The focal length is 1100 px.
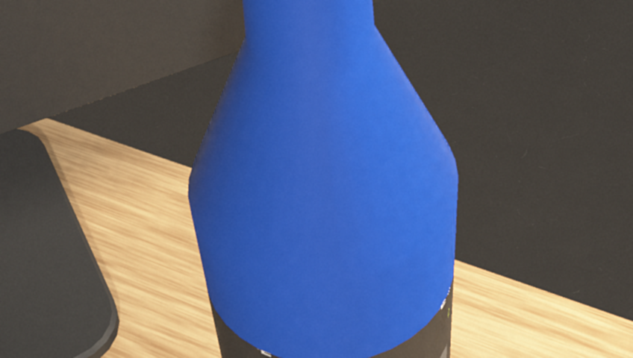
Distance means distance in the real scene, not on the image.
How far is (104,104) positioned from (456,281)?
4.602 feet

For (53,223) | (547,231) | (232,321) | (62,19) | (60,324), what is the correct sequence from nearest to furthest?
(232,321) < (62,19) < (60,324) < (53,223) < (547,231)

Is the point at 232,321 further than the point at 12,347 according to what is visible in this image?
No

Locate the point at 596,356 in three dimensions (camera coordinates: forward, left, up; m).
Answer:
(0.482, -0.123, -0.078)

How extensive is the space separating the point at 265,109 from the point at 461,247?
1332 millimetres

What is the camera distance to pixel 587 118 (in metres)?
1.746

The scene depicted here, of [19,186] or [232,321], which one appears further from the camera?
[19,186]

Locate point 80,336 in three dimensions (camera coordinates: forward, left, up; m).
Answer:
(0.494, 0.106, -0.071)

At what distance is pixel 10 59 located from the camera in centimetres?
46.7

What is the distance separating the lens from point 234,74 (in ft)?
0.912

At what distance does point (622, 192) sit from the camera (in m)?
1.631

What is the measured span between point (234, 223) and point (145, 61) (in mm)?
231

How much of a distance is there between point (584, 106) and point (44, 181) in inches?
52.60

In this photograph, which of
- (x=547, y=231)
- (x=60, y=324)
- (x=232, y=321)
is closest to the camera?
(x=232, y=321)

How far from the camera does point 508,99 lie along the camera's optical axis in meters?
1.789

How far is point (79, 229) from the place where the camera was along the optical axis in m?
0.540

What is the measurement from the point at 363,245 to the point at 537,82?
1.584m

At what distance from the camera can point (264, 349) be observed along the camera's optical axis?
12.27 inches

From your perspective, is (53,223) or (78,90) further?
(53,223)

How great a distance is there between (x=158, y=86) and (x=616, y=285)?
827 millimetres

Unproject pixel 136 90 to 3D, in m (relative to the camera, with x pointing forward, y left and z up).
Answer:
(1.861, 0.304, 0.150)

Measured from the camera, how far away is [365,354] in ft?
1.009

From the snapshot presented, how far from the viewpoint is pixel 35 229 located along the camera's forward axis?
541 millimetres
